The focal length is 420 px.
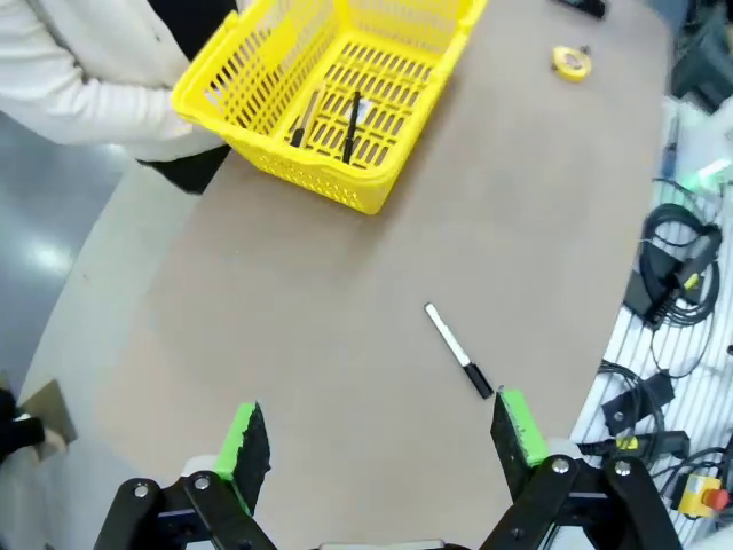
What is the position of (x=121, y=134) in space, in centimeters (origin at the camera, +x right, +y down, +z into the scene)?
(-33.5, -19.9, 48.1)

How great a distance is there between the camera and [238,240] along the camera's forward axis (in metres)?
0.543

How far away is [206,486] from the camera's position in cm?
9.6

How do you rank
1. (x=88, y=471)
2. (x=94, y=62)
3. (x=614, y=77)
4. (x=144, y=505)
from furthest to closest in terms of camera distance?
(x=88, y=471) → (x=614, y=77) → (x=94, y=62) → (x=144, y=505)

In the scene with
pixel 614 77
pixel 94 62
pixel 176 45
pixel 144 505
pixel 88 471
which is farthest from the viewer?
pixel 88 471

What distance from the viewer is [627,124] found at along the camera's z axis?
21.32 inches

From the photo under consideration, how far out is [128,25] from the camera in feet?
1.273

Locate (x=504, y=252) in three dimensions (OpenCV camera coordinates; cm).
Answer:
(18.1, -3.4, 51.4)

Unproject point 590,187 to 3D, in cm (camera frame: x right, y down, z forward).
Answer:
(32.4, -13.1, 52.4)

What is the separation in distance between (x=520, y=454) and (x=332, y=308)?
410 mm

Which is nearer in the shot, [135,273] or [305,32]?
[305,32]

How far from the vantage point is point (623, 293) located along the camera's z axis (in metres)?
0.491

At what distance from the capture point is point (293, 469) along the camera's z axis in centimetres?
47.5

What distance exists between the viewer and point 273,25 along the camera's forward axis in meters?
0.450

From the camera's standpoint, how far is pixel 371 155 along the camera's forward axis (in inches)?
21.73

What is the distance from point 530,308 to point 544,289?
32mm

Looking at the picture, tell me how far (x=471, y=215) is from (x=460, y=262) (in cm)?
6.6

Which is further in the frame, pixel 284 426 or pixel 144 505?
pixel 284 426

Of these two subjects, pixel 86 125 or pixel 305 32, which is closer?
pixel 86 125

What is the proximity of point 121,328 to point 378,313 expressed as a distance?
4.501ft

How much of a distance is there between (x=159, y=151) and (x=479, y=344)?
0.573 meters

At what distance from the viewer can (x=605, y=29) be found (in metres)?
0.584

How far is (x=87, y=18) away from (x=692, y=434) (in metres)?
1.147
